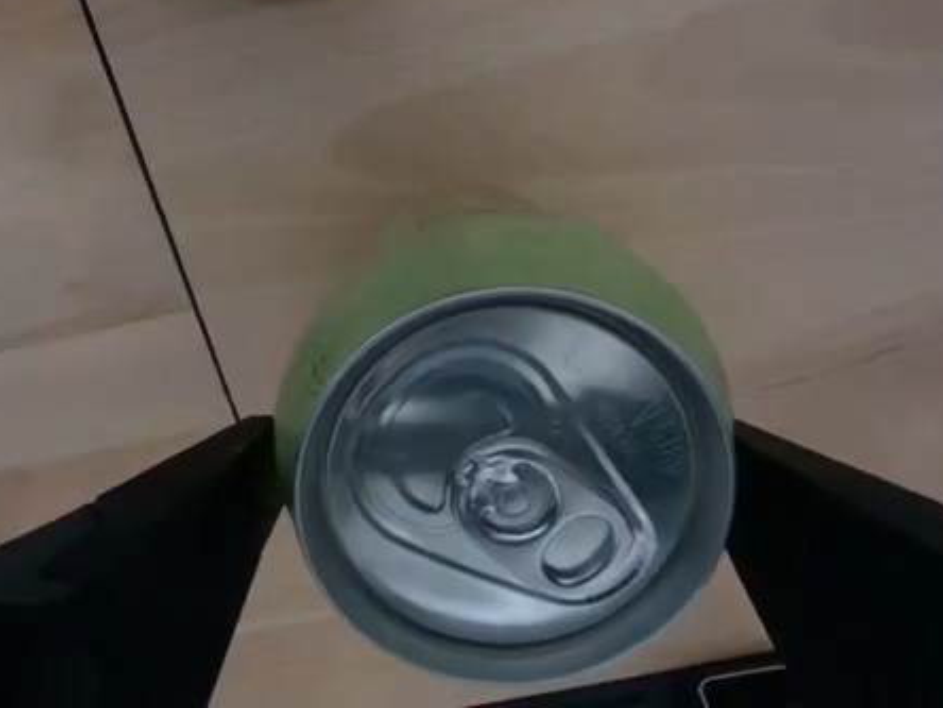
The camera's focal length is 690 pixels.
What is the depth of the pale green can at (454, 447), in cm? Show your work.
Real size ≈ 6.0 cm
Edges: (277, 447), (731, 447)
Size in the image = 731 − 277 = 454 px
Distance from the camera = focal length × real size ÷ size in the image = 690 × 6.0 ÷ 454 = 9.1 cm
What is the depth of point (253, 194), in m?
0.198
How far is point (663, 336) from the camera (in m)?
0.085
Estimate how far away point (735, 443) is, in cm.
9.6
